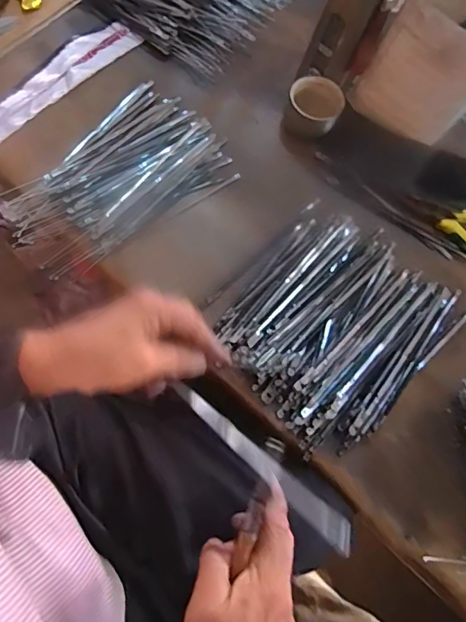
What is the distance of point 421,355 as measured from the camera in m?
0.505

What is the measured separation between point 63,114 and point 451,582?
2.088 feet

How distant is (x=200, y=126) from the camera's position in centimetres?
52.8

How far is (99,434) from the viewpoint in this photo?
416 mm

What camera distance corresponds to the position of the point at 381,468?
478 mm

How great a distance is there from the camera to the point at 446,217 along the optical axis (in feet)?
1.809

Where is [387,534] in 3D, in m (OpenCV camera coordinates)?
(0.139, 0.205, 0.478)

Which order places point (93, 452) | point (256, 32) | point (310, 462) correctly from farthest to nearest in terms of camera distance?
1. point (256, 32)
2. point (310, 462)
3. point (93, 452)

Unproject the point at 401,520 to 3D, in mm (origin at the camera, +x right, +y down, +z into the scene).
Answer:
(152, 191, 478)

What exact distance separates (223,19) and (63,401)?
50.3 centimetres

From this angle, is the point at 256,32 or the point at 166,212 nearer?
the point at 166,212

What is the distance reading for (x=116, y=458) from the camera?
41.7 centimetres

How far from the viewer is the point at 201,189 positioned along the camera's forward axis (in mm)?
517

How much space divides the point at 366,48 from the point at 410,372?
355 millimetres

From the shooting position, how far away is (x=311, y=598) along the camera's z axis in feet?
2.206

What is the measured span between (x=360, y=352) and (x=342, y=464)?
107 millimetres

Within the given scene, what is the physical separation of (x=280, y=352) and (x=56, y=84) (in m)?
0.430

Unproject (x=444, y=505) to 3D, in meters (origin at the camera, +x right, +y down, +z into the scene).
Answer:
(0.193, 0.177, 0.483)

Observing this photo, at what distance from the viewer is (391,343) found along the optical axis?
1.597ft

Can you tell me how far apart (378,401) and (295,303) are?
12.4 cm

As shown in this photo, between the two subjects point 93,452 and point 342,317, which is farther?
point 342,317

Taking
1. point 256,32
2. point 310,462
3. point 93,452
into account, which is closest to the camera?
point 93,452
